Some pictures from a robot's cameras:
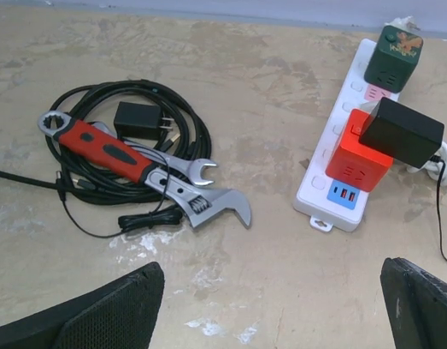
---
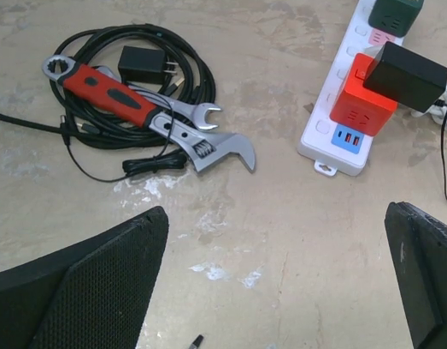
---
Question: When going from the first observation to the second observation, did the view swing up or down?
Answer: Down

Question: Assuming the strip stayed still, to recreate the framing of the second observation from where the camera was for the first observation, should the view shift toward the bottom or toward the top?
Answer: Toward the bottom

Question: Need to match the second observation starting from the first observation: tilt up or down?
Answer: Down

